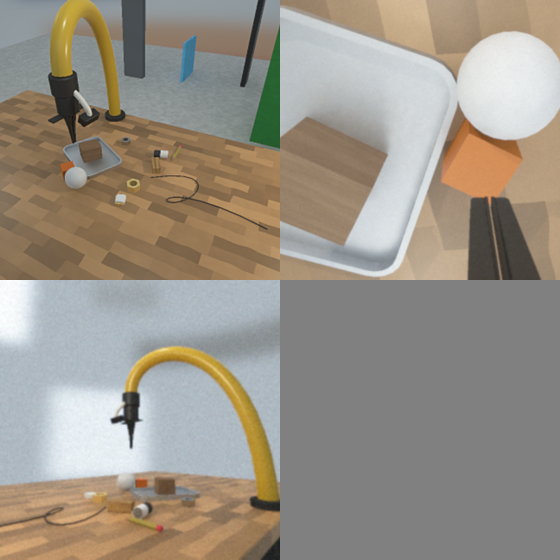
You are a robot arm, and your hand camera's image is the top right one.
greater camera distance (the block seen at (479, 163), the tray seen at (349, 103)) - The tray
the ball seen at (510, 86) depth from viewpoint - 17 centimeters
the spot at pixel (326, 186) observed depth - 23 centimeters
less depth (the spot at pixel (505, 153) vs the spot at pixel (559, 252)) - The spot at pixel (505, 153)
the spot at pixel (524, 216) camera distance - 28 centimeters
